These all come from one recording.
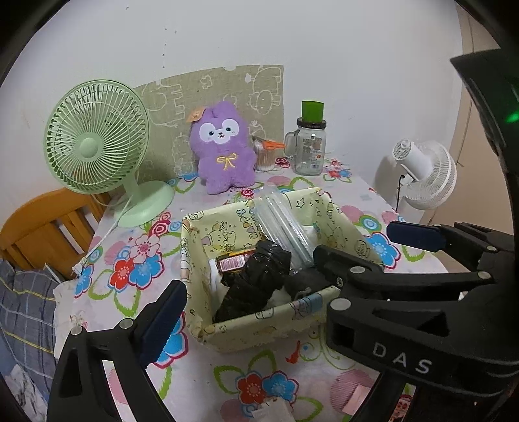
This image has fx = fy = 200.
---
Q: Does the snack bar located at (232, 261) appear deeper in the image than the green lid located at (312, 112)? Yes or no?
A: no
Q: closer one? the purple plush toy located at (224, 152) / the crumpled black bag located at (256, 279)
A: the crumpled black bag
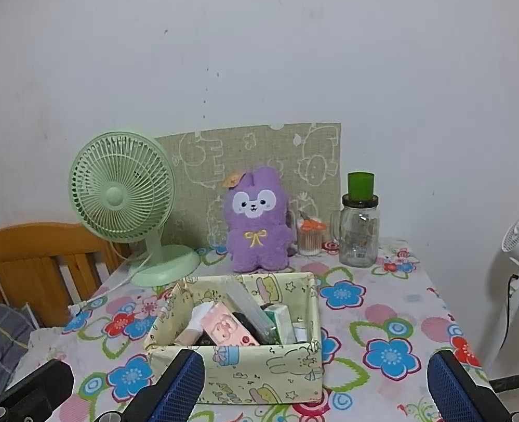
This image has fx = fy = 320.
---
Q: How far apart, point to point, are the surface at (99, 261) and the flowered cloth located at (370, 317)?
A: 75.4 centimetres
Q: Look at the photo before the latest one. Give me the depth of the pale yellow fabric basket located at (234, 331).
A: 13.8 centimetres
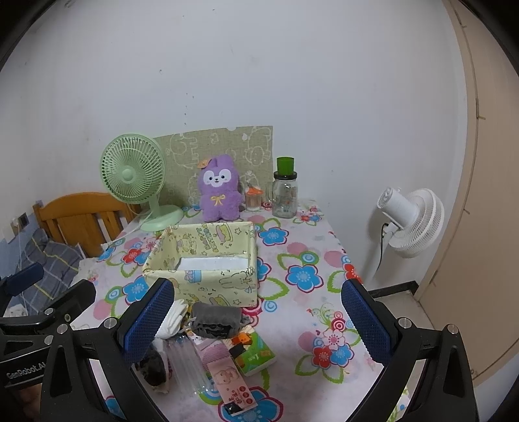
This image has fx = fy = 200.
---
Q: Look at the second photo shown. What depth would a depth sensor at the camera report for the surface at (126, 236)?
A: 58.5 centimetres
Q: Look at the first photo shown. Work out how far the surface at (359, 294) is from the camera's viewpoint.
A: 6.8 centimetres
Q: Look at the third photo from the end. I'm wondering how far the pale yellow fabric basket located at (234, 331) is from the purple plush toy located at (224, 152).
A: 36.4 centimetres
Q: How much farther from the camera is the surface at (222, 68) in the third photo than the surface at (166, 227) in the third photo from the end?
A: 13.9 centimetres
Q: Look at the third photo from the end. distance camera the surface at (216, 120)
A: 40.4 centimetres
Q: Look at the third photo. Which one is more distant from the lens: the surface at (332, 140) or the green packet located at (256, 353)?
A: the surface at (332, 140)
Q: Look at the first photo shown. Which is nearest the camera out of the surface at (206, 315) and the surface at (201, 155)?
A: the surface at (206, 315)
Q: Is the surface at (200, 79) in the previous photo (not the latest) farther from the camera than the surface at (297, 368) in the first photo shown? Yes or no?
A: yes
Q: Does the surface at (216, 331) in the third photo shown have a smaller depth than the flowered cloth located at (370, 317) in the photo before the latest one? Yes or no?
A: yes
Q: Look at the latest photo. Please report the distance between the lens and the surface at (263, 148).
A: 66.0 centimetres
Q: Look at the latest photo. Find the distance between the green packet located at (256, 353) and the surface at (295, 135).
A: 64.3 centimetres
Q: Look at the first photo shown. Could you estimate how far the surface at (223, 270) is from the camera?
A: 23.3 centimetres
